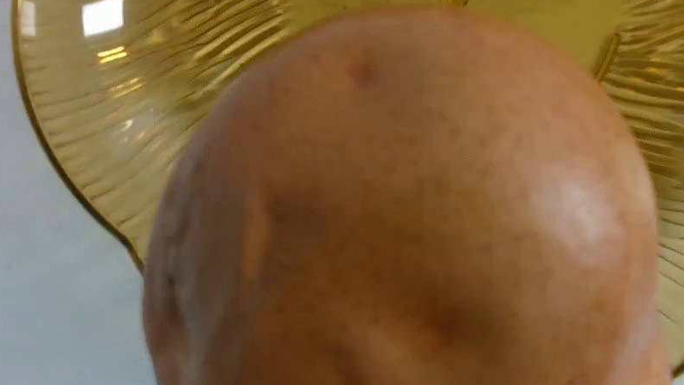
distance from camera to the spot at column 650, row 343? Approx. 8cm
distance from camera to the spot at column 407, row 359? Approx. 7cm
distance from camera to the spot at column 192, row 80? Approx. 24cm
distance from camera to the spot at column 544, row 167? Approx. 7cm
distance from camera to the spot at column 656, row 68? Approx. 22cm
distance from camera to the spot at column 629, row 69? Approx. 22cm
